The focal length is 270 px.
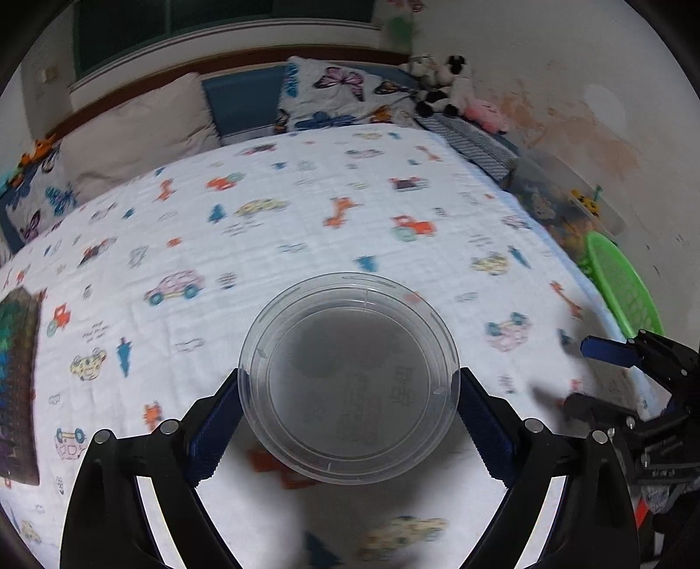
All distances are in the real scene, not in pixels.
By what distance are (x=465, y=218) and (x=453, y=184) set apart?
7.4 cm

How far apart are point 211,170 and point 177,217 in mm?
98

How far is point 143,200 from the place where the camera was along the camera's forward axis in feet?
0.804

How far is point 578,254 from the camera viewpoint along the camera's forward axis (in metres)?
0.598

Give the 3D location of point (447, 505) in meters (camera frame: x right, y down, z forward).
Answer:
(0.058, 0.122, 0.116)

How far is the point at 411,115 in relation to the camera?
38.81 inches

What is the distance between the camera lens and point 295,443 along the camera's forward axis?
0.103 m

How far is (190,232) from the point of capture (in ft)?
0.713

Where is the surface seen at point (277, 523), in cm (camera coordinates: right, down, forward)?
(-3.9, 12.2, 10.4)

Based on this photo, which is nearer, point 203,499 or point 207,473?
point 207,473

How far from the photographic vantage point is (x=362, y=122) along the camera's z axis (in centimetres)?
88.8

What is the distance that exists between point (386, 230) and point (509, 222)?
0.551 ft

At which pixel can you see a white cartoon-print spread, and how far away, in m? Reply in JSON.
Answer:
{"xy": [306, 227], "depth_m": 0.231}

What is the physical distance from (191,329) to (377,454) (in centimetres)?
14.5

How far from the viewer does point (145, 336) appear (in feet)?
0.512

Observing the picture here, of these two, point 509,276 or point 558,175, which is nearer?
point 509,276

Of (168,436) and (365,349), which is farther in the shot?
(365,349)

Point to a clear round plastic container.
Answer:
[349,377]

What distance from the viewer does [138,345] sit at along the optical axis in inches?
5.96
